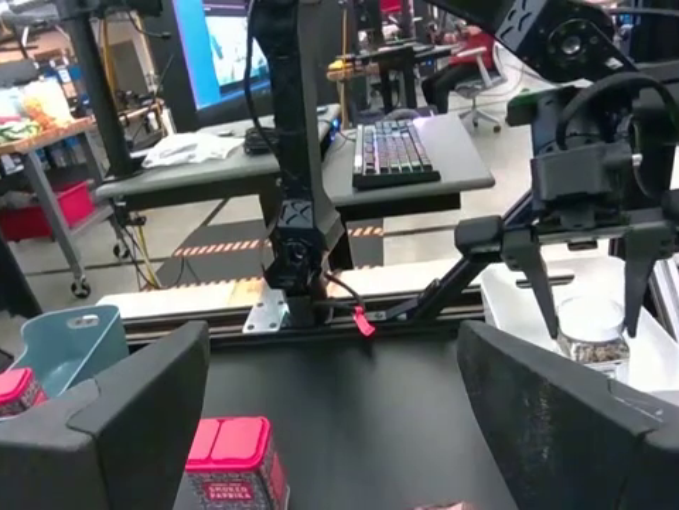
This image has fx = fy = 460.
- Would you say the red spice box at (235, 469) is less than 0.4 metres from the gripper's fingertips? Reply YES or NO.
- YES.
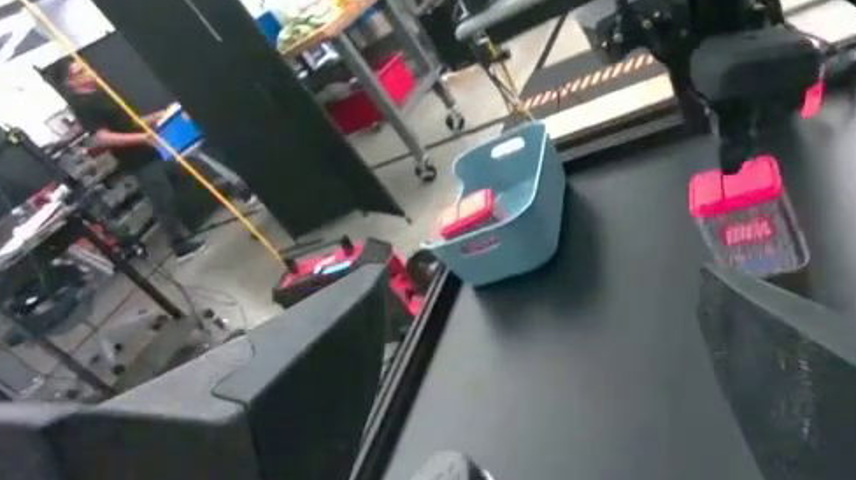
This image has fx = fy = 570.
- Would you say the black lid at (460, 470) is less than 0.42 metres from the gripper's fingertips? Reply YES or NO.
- YES.
